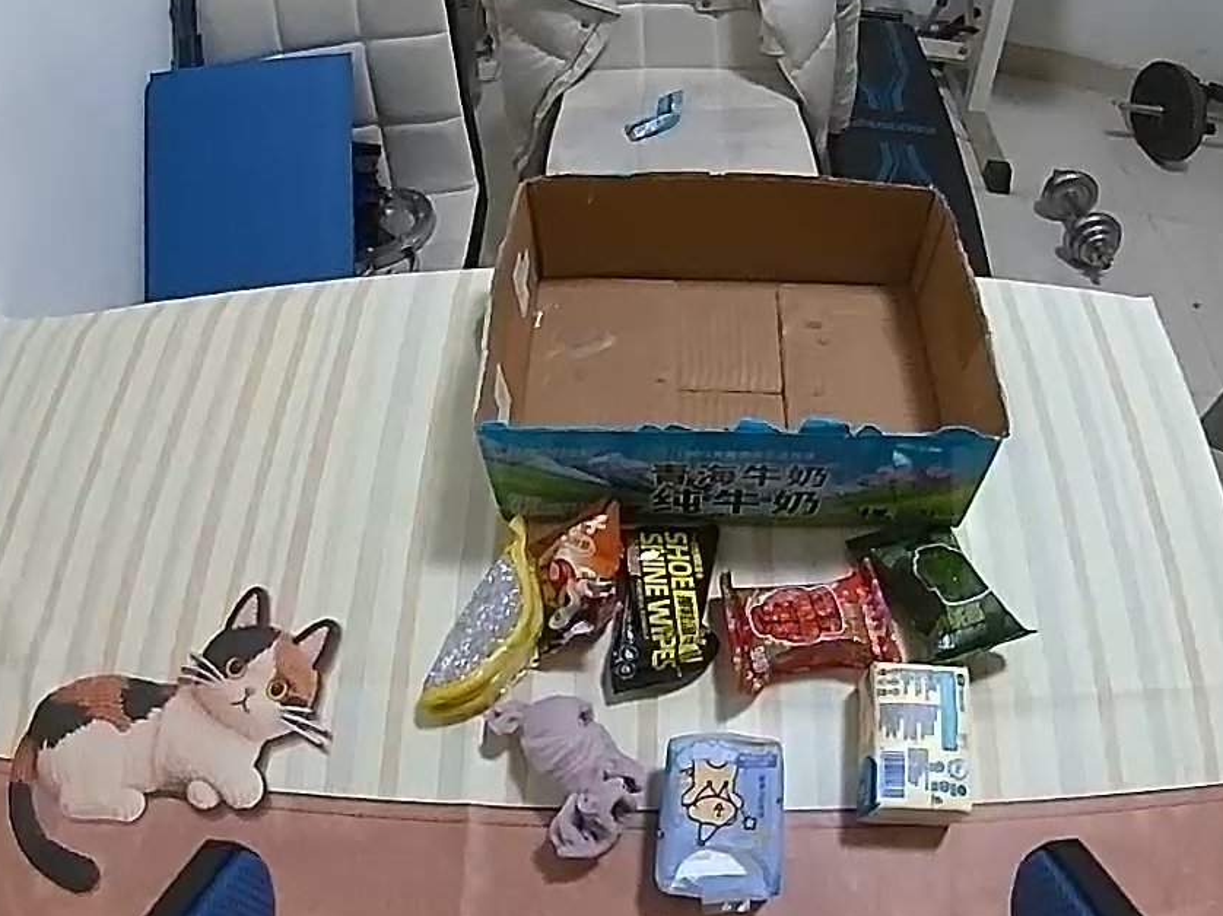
Suppose the green packet at column 939, row 592 stays put and the yellow-edged glitter pouch gets nudged toward it. Seen from the camera, does the yellow-edged glitter pouch slide left or right? Answer: right
Viewing this image upside down (turned, not mirrored), which side of the blue tissue pack at column 724, row 814 is the green packet at column 939, row 592 on, left or right? Answer: left
If the robot finishes with the yellow-edged glitter pouch and moves on to the red packet at column 804, row 625, is its sideways motion in the image to the right or left? Answer: right
